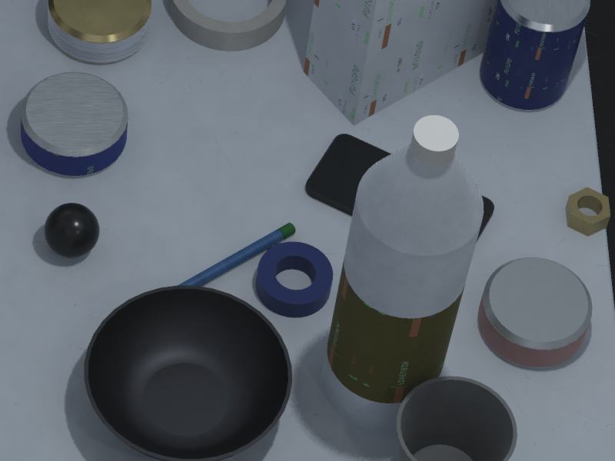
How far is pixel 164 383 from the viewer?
5.950 ft

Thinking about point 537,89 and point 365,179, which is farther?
point 537,89

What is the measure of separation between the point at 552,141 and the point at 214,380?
1.217ft

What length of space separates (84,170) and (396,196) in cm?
38.2

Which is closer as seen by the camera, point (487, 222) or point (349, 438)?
point (349, 438)

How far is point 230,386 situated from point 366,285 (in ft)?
0.624

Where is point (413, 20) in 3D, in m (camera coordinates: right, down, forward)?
(0.084, -0.167, 1.913)

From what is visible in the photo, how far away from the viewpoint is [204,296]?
1821 mm

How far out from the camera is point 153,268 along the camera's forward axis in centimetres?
187.8

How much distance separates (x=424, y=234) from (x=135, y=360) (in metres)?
0.304

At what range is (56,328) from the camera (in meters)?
1.837

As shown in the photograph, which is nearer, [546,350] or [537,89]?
[546,350]

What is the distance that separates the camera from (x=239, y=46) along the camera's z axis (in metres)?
2.007

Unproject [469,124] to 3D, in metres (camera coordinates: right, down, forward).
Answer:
(0.134, -0.087, 1.990)

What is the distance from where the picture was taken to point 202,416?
5.906 ft

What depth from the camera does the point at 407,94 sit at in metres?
1.999

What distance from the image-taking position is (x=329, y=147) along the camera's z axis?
195.4 cm
